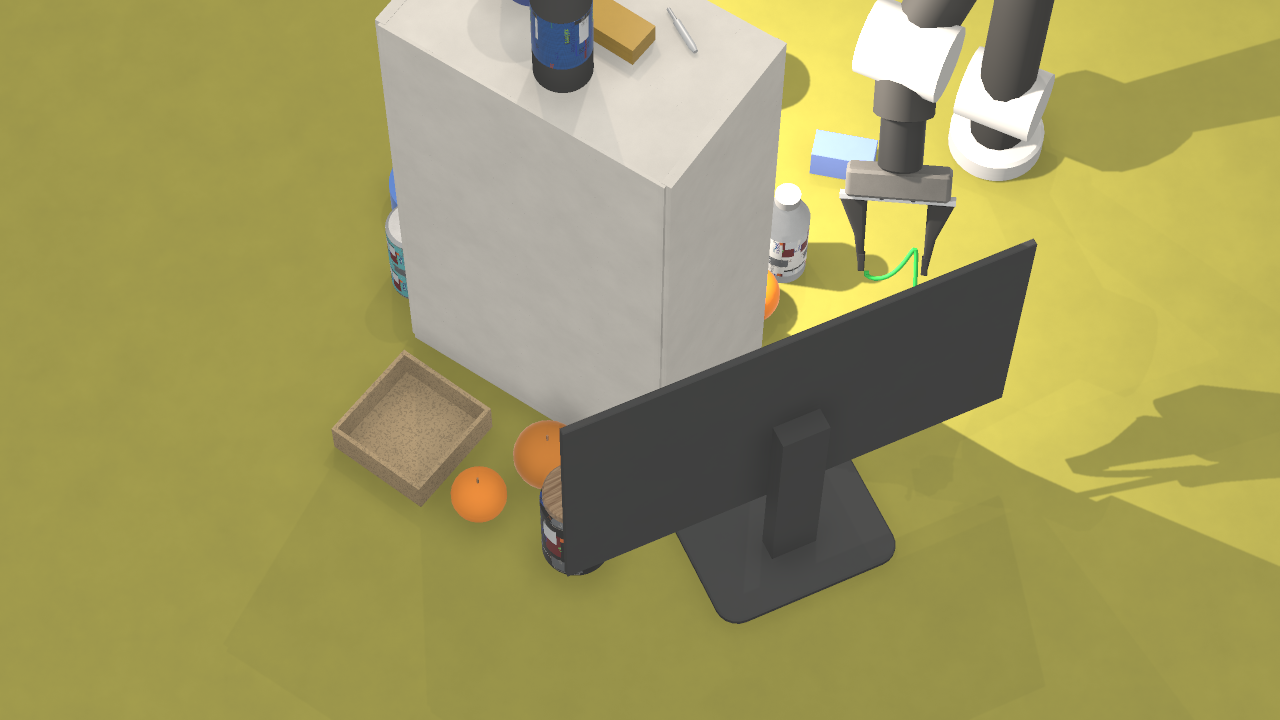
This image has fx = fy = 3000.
1. Along the viewing direction, how far away is the tray at (412, 428)?
3.44 metres.
2. Along the viewing direction, how far away is the plug at (683, 32)?
2.95 metres.
3. Along the viewing direction, how far away is the block at (621, 30)?
2.93 metres.
4. Along the viewing direction, how far away is the spot at (655, 392)?
2.96 metres.
5. Along the viewing direction, how far away is the bottle at (788, 234)?
3.45 metres.
6. Along the viewing direction, how far away is the spot at (965, 181)?
3.61 metres.
7. Does the spot at (11, 142) sit beyond the 2 metres mark from the camera?
Yes.
